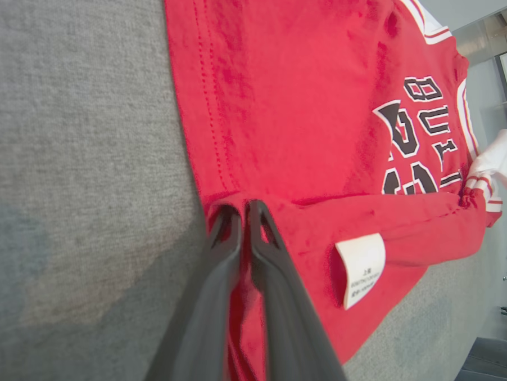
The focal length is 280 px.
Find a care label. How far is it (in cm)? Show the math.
Pixel: (362, 267)
Opposite edges: (358, 237), (367, 294)
Size in pixels = √((367 − 358)² + (294 − 237)²) = 58 px
True size ≈ 2.7 cm
Distance from the camera = focal length × true size / size in pixels = 280 × 2.7 / 58 = 13.0 cm
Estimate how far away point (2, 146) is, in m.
0.069
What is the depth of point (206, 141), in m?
0.105
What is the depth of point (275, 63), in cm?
13.1
